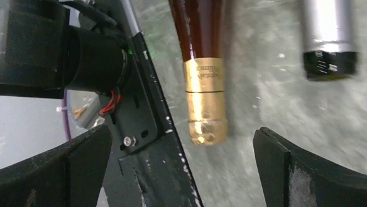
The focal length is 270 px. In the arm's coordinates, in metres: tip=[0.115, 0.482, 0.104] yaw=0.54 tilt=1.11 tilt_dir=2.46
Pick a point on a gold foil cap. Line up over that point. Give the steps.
Gold foil cap: pixel (206, 103)
Where the gripper would land: (247, 133)
Error right in the picture: about -0.012 m
Error up in the picture: about 0.021 m
Picture right, in the arm's axes = (cos(yaw), sin(yaw)) = (cos(0.54), sin(0.54)) = (0.858, 0.514)
Picture up, in the arm's axes = (-sin(yaw), cos(yaw)) = (-0.514, 0.858)
Move = error right * picture right + error up * picture up = -0.012 * (0.858, 0.514) + 0.021 * (-0.514, 0.858) = (-0.021, 0.012) m
New position = tip + move = (0.115, 0.482) + (-0.021, 0.012) = (0.094, 0.494) m
Distance to move = sqrt((-0.021)^2 + 0.012^2) = 0.024 m
Lined up before the move (within 0.02 m)? 0.024 >= 0.02, so no
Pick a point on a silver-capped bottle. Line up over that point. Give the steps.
Silver-capped bottle: pixel (324, 12)
Where the gripper would land: (247, 133)
Error right in the picture: about 0.070 m
Error up in the picture: about 0.063 m
Picture right, in the arm's axes = (cos(yaw), sin(yaw)) = (cos(0.54), sin(0.54)) = (0.858, 0.514)
Picture up, in the arm's axes = (-sin(yaw), cos(yaw)) = (-0.514, 0.858)
Move = error right * picture right + error up * picture up = 0.070 * (0.858, 0.514) + 0.063 * (-0.514, 0.858) = (0.028, 0.090) m
New position = tip + move = (0.115, 0.482) + (0.028, 0.090) = (0.143, 0.572) m
Distance to move = sqrt(0.028^2 + 0.090^2) = 0.094 m
Lined up before the move (within 0.02 m)? 0.094 >= 0.02, so no
